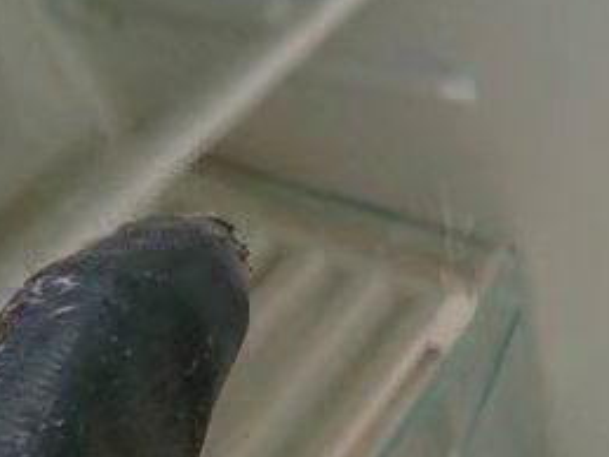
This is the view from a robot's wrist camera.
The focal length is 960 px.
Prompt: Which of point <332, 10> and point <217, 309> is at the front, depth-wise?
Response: Point <217, 309> is closer to the camera.

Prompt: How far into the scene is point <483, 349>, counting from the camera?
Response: Approximately 0.456 m.

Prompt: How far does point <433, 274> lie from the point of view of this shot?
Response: Maybe 0.444 m.

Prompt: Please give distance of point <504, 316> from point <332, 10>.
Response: Around 0.173 m, point to point.

